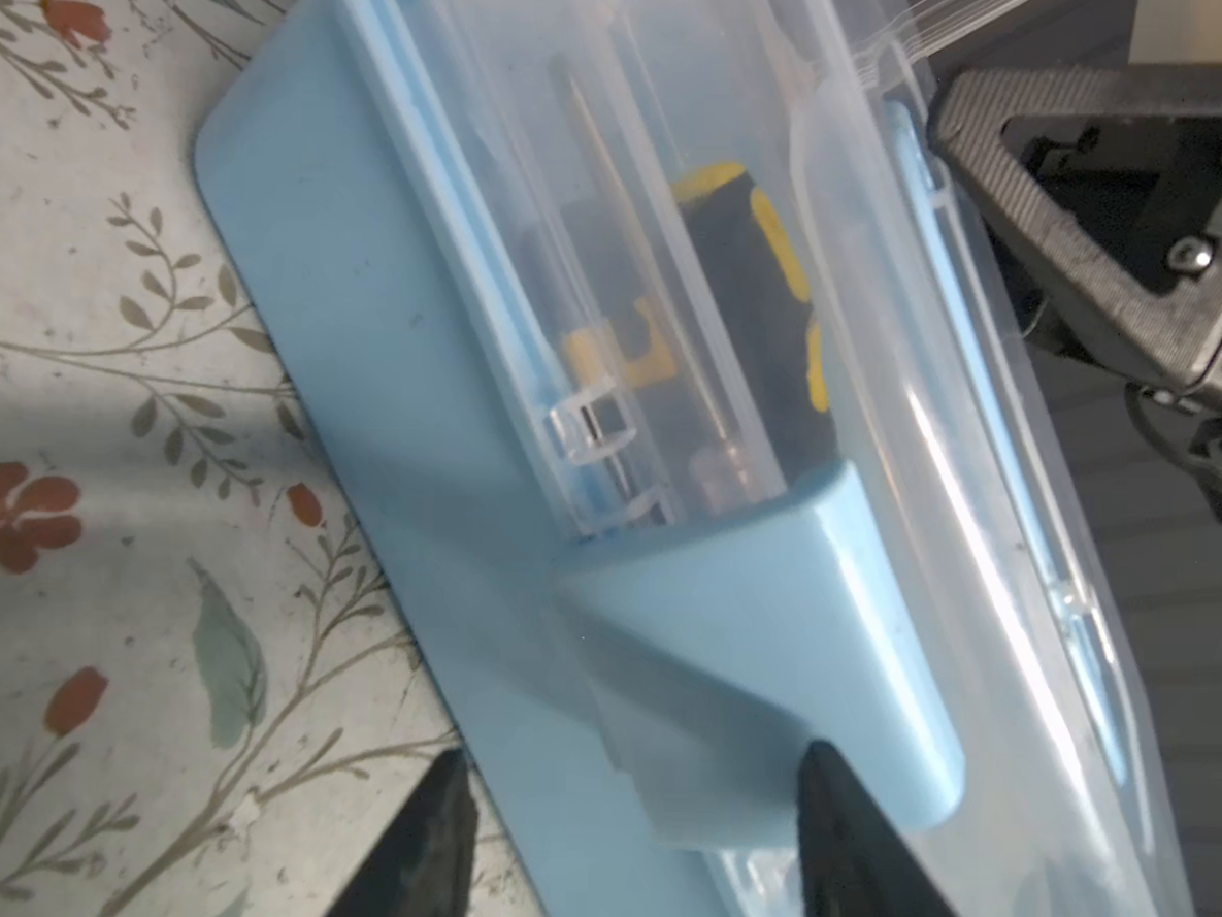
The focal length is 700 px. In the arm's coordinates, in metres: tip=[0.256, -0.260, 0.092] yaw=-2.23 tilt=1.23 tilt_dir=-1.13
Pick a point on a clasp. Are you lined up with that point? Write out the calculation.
Clasp: pixel (765, 658)
Where the gripper would land, going straight down: (307, 803)
Gap right in the picture ≈ 0.006 m
Gap up in the picture ≈ 0.015 m
Picture right, in the arm's axes = (cos(yaw), sin(yaw)) = (cos(-2.23), sin(-2.23)) = (-0.612, -0.790)
Picture up, in the arm's axes = (-sin(yaw), cos(yaw)) = (0.790, -0.612)
Move = gap right * picture right + gap up * picture up = 0.006 * (-0.612, -0.790) + 0.015 * (0.790, -0.612) = (0.008, -0.014) m
Target = tip + move = (0.256, -0.260) + (0.008, -0.014) = (0.264, -0.274) m
Distance to move = sqrt(0.008^2 + (-0.014)^2) = 0.016 m
Lined up (within 0.02 m)? 0.016 < 0.02, so yes
